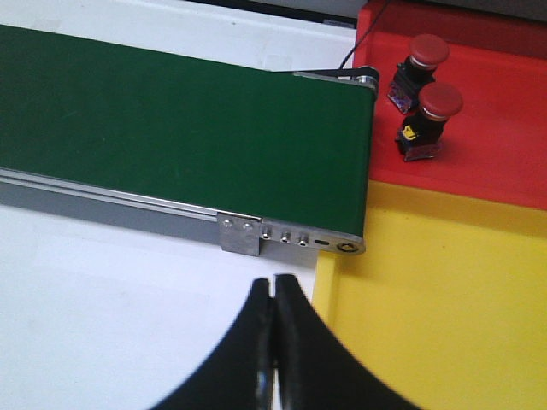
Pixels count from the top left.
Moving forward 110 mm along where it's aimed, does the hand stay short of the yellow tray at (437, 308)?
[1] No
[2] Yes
2

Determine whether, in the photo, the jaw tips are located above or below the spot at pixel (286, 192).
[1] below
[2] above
1

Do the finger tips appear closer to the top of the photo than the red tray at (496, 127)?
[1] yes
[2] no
2

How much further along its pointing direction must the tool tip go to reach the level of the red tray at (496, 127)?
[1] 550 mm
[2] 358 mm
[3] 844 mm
2

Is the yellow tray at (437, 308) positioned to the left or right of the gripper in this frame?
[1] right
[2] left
1

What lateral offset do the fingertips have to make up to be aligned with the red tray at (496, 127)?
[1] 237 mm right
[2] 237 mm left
1

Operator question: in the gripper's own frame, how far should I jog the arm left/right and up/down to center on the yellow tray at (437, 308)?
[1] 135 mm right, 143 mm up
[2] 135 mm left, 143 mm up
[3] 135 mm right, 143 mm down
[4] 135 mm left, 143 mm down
3

